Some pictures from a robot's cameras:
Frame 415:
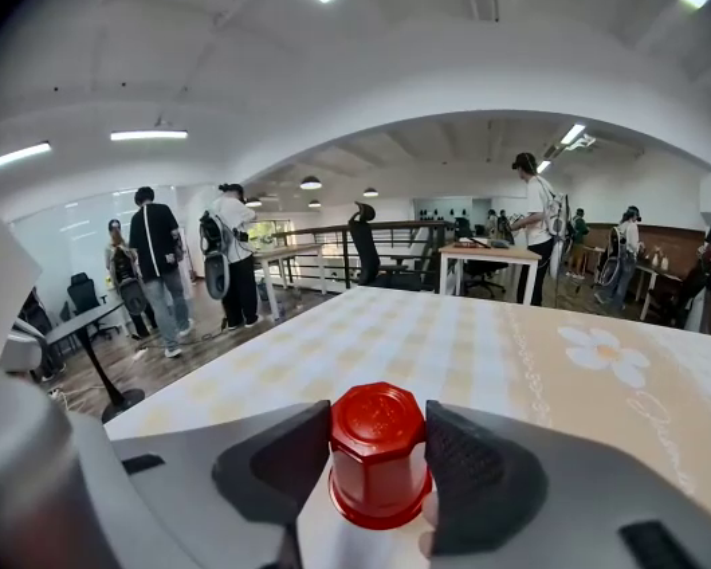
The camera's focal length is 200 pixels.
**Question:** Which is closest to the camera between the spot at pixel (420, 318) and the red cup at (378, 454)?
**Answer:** red cup at (378, 454)

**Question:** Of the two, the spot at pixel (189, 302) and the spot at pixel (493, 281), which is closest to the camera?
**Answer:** spot at pixel (493, 281)

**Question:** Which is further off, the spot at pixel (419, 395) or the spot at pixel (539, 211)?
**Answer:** spot at pixel (539, 211)

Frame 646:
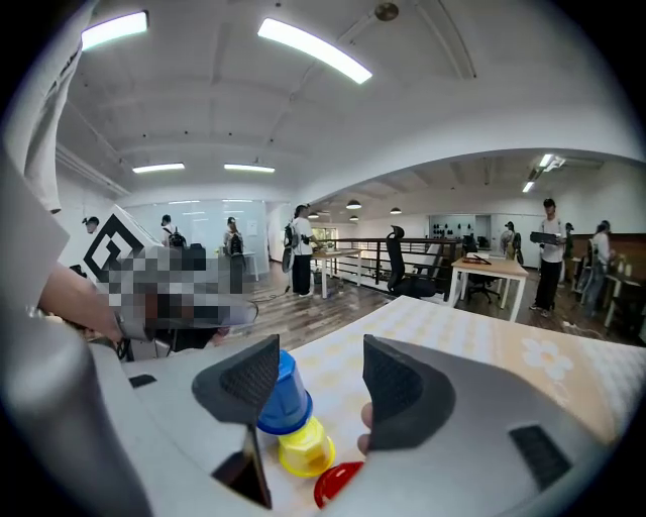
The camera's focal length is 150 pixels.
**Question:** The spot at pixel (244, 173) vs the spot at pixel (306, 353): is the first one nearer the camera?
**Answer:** Nope.

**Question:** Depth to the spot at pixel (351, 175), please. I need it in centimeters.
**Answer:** 289.6

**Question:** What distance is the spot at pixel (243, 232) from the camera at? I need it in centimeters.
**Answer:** 423.7

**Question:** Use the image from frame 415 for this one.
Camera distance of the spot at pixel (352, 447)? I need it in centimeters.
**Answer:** 7.1

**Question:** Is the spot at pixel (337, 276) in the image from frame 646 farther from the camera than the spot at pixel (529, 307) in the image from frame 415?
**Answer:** Yep.

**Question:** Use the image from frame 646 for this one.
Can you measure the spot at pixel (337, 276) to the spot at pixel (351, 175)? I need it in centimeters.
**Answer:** 230.0

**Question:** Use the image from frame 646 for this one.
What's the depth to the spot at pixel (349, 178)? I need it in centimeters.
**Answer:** 294.5

